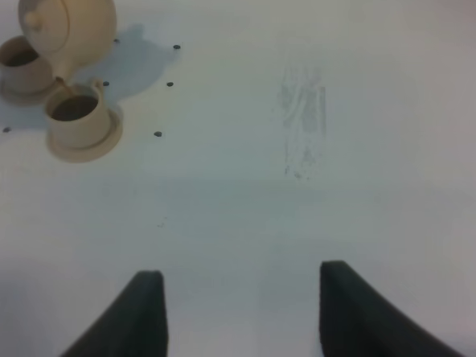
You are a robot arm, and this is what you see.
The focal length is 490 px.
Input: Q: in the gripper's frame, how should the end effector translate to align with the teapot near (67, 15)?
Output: Left by 5 inches / up by 1 inch
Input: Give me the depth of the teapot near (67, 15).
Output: 16 inches
